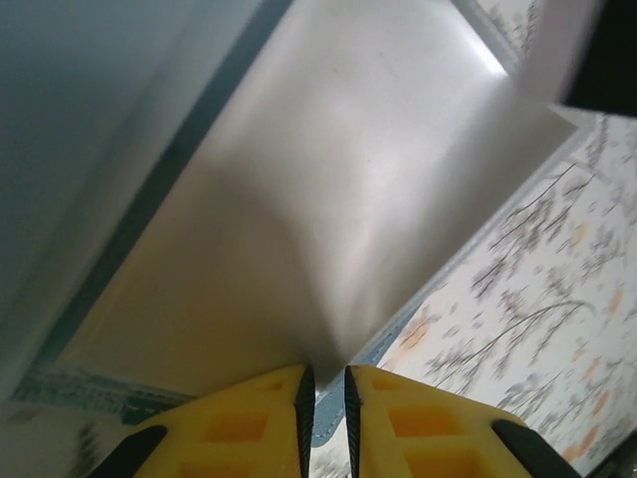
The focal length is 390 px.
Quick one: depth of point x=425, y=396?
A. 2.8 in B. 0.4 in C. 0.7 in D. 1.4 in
A. 2.8 in
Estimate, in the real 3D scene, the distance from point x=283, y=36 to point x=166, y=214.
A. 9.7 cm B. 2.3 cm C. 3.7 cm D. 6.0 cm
C. 3.7 cm
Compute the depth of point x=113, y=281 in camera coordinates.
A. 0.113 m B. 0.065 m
B. 0.065 m
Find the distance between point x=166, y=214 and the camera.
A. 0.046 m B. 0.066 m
B. 0.066 m
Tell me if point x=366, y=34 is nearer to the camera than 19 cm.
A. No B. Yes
B. Yes
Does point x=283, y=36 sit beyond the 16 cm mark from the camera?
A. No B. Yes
A. No
